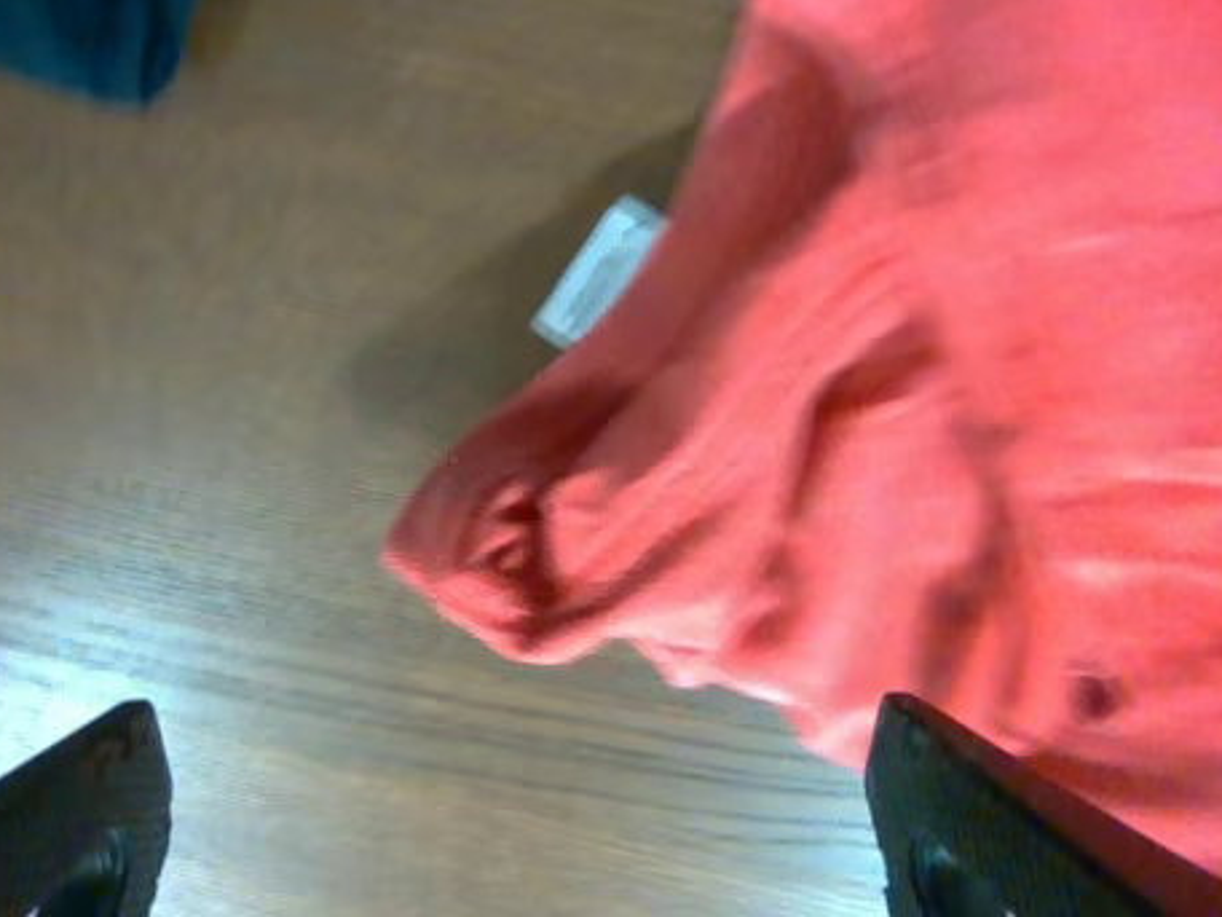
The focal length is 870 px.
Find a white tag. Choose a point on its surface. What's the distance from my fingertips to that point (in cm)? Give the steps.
Where the fingertips would meet: at (519, 745), depth ~ 9.5 cm
White tag: at (598, 269), depth ~ 19.7 cm
Ahead = object depth - fingertip depth = 19.7 - 9.5 = 10.2 cm
Right of the fingertips ~ 1.7 cm
Down from the fingertips ~ -7.1 cm
Total distance = sqrt(ahead**2 + right**2 + down**2) = sqrt(10.2**2 + 1.7**2 + (-7.1)**2) = 12.5 cm
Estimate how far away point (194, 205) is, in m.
0.206
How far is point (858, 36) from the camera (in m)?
0.172
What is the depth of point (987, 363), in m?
0.177
